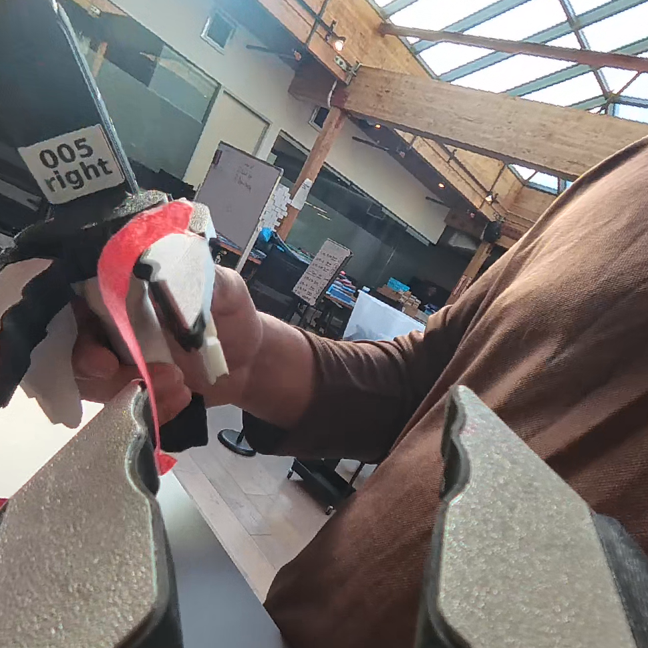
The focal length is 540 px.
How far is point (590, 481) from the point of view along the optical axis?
8.59 inches

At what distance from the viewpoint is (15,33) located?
9.31 inches

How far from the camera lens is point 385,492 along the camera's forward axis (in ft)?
0.956

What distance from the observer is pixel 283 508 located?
2551 millimetres

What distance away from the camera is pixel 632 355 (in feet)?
0.797

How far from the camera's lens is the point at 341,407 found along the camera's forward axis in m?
0.430

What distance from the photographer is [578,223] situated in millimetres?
333

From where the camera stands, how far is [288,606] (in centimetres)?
27.0

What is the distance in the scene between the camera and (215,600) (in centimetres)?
24.4
